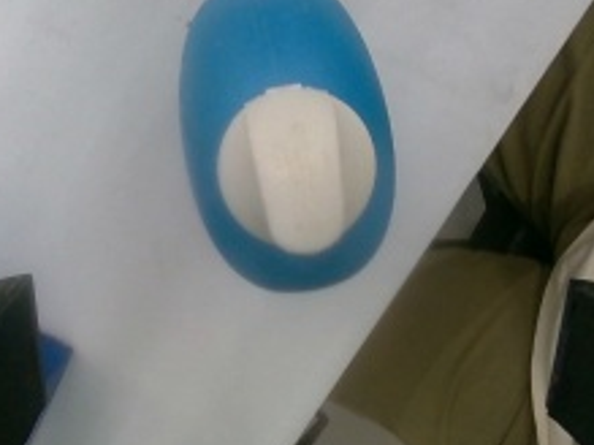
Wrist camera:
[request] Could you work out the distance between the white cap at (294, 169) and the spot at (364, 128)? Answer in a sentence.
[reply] A straight line from the white cap at (294, 169) to the spot at (364, 128) would be 2 cm long.
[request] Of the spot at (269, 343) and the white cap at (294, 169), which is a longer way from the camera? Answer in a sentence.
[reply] Of the spot at (269, 343) and the white cap at (294, 169), the camera is farther from the spot at (269, 343).
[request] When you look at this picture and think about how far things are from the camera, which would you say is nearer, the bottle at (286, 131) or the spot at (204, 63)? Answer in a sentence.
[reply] Of the bottle at (286, 131) and the spot at (204, 63), the lower depth value goes to the bottle at (286, 131).
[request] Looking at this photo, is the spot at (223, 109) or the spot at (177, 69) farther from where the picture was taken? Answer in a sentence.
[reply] Of the spot at (223, 109) and the spot at (177, 69), the more remote from the camera is the spot at (177, 69).
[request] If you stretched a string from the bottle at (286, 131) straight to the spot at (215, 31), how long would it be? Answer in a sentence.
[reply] The bottle at (286, 131) and the spot at (215, 31) are 5 cm apart.
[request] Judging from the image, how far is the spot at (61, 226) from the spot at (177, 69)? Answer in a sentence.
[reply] The distance from the spot at (61, 226) to the spot at (177, 69) is 10 cm.
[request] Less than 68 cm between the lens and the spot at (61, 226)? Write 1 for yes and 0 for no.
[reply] 1
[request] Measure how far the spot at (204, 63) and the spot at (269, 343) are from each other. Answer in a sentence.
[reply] The distance from the spot at (204, 63) to the spot at (269, 343) is 21 cm.
